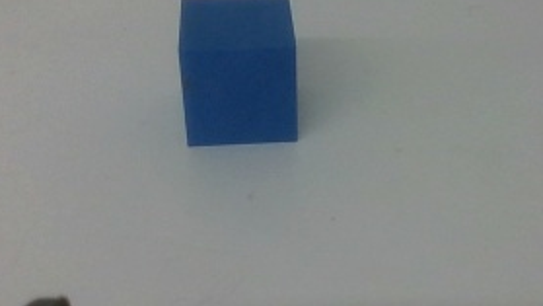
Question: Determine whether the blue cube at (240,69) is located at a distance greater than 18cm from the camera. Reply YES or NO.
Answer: YES

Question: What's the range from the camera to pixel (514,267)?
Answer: 33.4cm

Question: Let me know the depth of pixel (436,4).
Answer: 52.0cm

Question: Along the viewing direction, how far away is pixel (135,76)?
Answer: 46.2cm

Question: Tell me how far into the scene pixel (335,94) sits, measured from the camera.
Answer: 44.2cm

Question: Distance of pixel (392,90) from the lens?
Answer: 44.3cm

